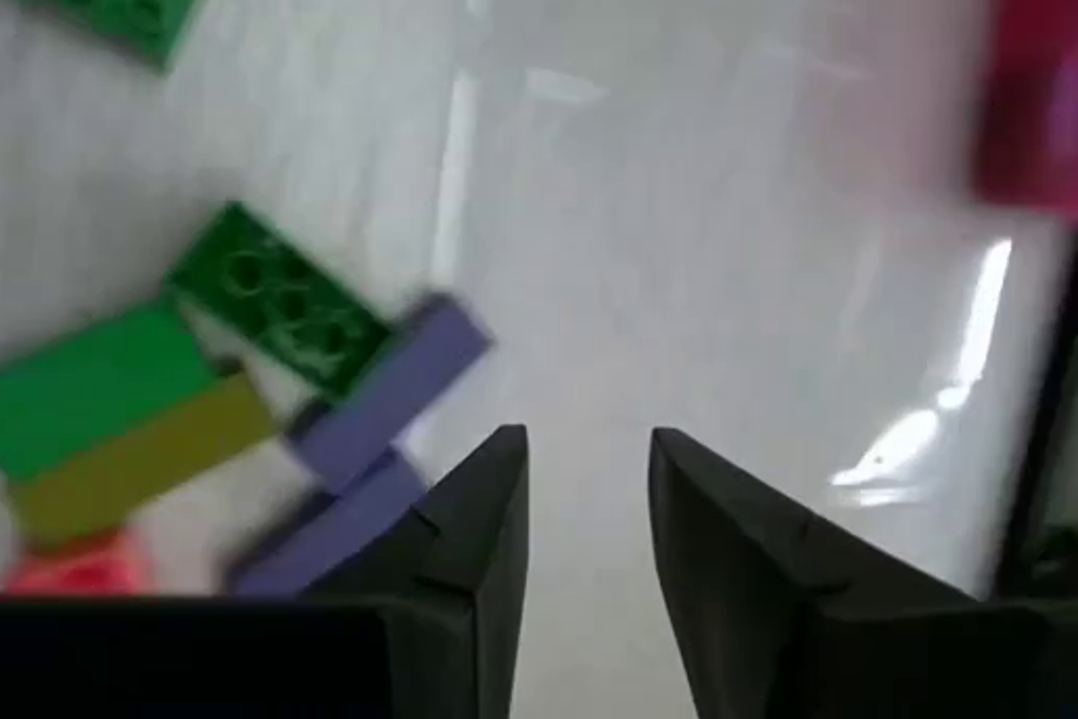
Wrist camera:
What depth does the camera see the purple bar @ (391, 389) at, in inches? 9.0
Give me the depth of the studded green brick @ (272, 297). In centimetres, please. 20.3
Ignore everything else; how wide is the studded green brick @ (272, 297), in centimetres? 2.9
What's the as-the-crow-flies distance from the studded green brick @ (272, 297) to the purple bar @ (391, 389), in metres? 0.049
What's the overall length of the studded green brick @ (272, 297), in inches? 2.4
